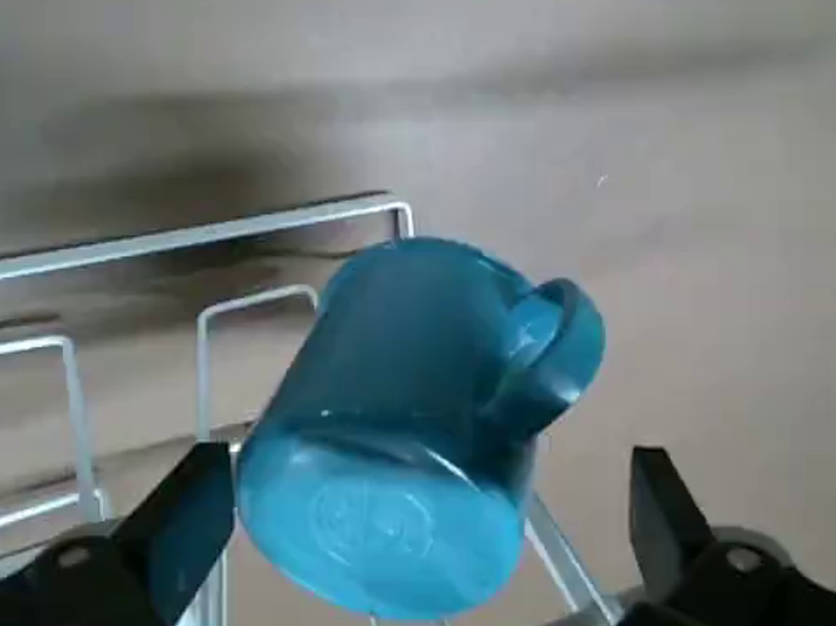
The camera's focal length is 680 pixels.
What's the biggest dimension of the blue cup? 9.0cm.
Planning a pinch grasp on the blue cup: how wide is it? 5.7cm.
